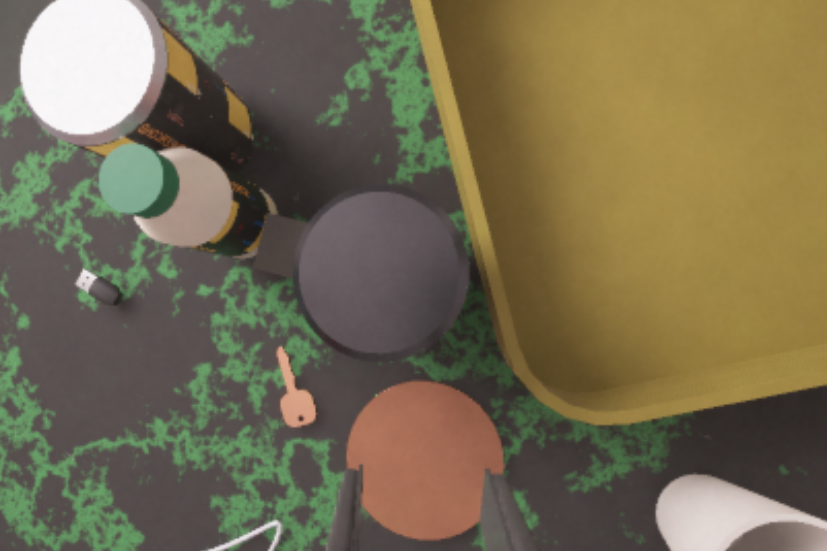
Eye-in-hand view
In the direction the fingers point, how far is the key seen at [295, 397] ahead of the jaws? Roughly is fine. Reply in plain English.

Along where the gripper points, the separation between its tips and the key seen at [295, 397] is 20cm.

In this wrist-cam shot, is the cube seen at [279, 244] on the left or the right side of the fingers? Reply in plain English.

Aligning the TCP with the cube seen at [279, 244] requires a shift to the left.

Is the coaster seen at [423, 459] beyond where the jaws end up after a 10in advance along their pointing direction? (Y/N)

N

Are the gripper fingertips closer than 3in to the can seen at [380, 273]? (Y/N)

N

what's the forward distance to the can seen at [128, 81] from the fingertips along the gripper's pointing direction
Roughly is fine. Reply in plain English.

Depth-wise, along the approach, the can seen at [128, 81] lies in front of the fingers by 16cm.

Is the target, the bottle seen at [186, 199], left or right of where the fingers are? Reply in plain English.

To center on the bottle seen at [186, 199], the arm must translate left.

